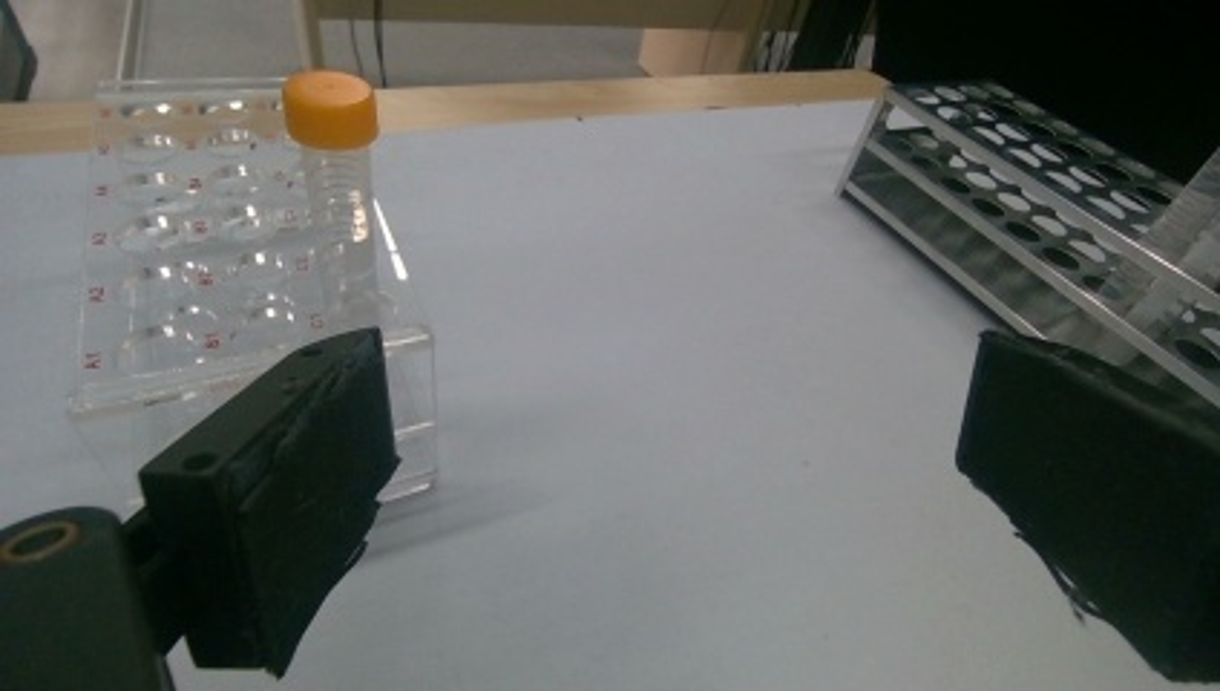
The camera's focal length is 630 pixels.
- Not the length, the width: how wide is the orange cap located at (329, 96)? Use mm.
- Roughly 20 mm.
